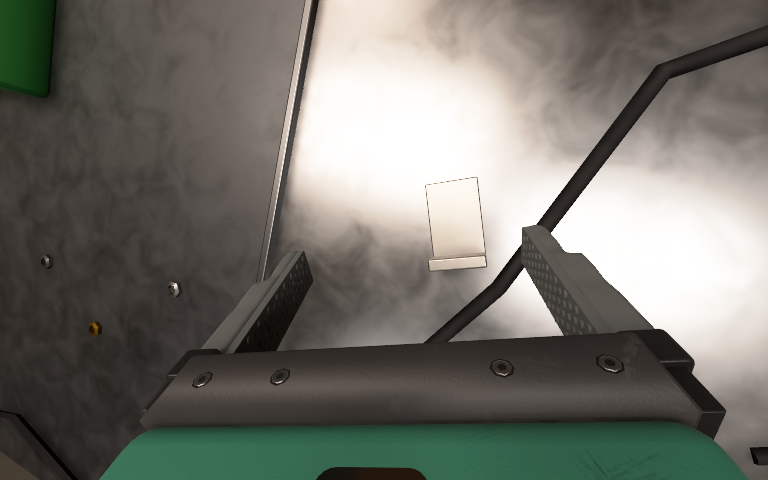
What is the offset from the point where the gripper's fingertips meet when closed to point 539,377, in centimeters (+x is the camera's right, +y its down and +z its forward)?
(1.8, 1.9, -10.1)

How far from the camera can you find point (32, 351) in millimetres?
597

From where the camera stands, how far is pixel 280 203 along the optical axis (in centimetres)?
38.5

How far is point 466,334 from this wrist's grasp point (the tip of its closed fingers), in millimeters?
205

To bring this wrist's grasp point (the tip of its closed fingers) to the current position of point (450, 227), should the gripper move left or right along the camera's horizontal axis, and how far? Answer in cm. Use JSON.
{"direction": "right", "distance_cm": 5.6}

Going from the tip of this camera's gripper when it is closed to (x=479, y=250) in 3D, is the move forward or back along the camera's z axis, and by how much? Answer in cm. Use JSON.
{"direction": "forward", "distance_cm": 15.5}

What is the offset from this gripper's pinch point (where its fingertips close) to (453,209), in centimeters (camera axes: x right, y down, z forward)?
(5.9, -4.0, 16.1)

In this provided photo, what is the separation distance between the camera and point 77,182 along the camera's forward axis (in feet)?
1.738

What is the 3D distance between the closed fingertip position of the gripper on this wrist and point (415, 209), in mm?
182

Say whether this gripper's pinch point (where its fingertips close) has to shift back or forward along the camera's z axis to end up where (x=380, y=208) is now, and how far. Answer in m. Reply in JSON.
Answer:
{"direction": "forward", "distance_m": 0.187}

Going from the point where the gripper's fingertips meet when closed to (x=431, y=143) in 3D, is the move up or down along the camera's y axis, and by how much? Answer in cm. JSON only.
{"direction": "up", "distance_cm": 11.0}

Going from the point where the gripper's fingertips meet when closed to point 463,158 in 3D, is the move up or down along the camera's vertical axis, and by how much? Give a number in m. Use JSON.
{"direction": "up", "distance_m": 0.092}

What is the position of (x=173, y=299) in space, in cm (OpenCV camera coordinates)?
(-32.3, 9.1, 48.1)

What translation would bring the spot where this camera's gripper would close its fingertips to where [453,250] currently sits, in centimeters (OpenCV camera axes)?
(5.9, 0.3, 16.3)

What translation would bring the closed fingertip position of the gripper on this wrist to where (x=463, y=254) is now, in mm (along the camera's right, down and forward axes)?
(65, 6, 144)

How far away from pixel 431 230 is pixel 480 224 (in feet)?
0.164

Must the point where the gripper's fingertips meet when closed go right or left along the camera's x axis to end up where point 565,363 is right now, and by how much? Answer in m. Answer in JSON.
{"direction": "right", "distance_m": 0.024}

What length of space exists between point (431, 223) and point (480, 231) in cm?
5.1

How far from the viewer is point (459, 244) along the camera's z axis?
1.066 feet

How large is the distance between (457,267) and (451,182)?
91mm
